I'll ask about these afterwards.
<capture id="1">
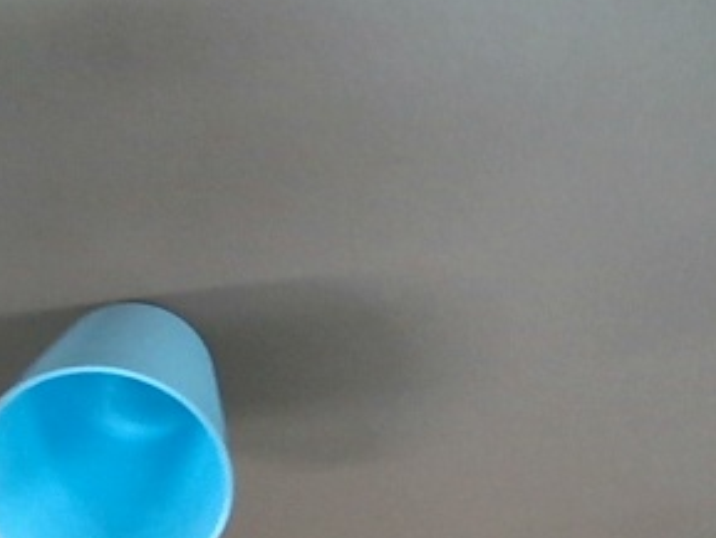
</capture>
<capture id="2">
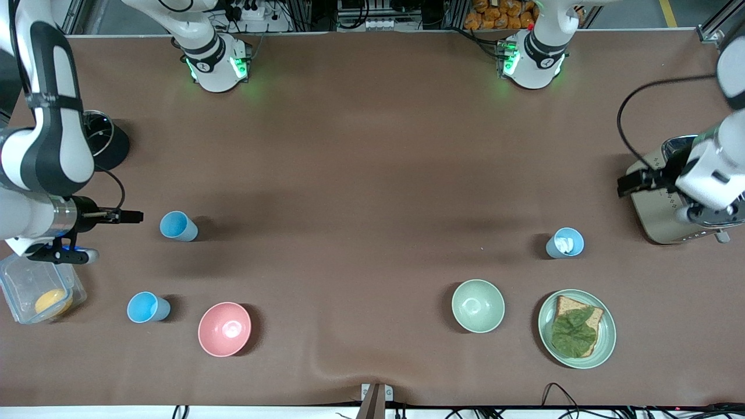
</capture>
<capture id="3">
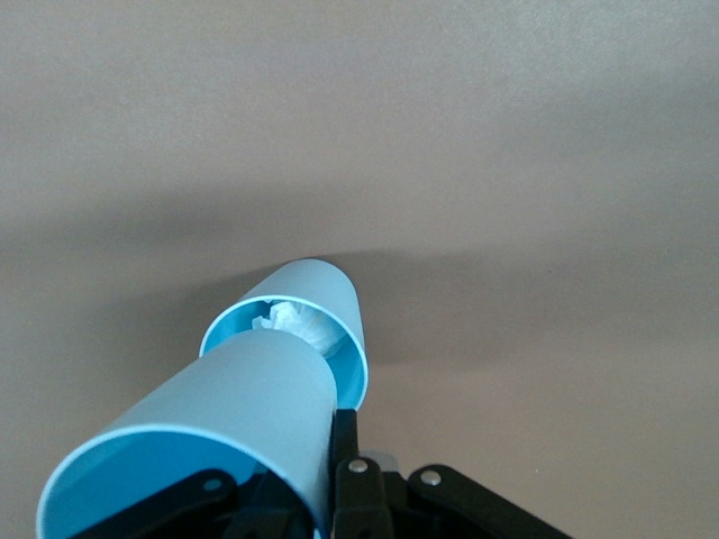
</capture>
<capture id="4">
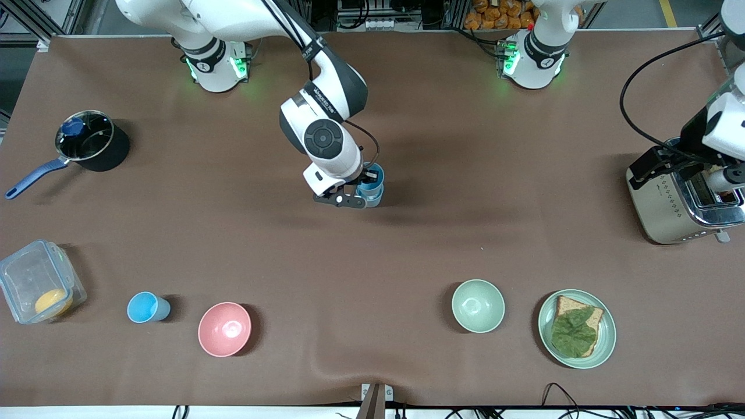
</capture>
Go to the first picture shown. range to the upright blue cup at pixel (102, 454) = 336 mm.
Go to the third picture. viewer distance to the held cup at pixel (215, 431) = 102 mm.
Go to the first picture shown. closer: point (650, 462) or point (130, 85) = Point (130, 85).
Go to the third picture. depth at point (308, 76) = 222 mm.
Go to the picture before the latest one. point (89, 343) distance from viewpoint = 283 mm.
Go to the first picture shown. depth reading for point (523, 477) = 374 mm.
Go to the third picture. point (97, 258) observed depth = 263 mm.
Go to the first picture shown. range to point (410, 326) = 351 mm.
